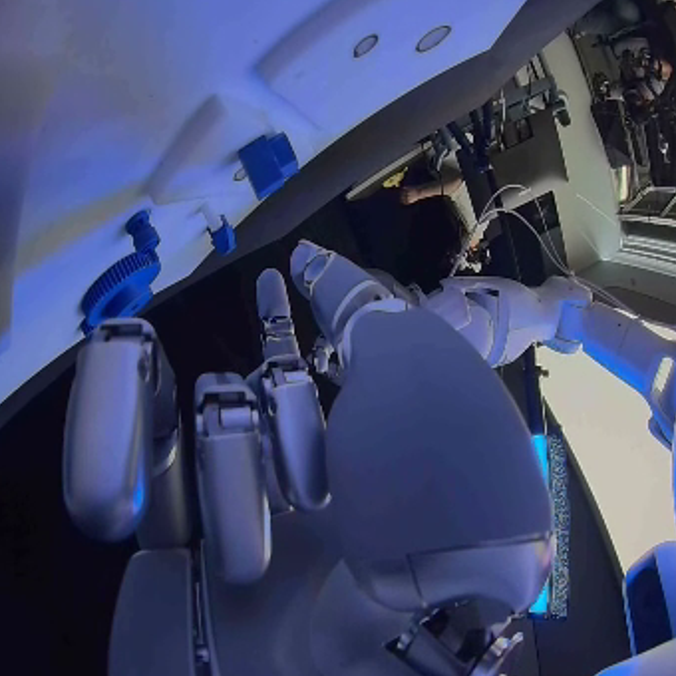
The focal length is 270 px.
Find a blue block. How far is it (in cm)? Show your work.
Pixel: (269, 164)
Opposite edges: (258, 140), (280, 185)
Size in the image = sqrt((280 - 258)^2 + (185 - 140)^2) = 50 px
Actual size ≈ 2.3 cm
Depth = focal length * actual size / size in the image = 270 * 2.3 / 50 = 12.4 cm
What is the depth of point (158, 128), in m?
0.07
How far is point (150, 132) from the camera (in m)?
0.07
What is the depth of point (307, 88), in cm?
9.7
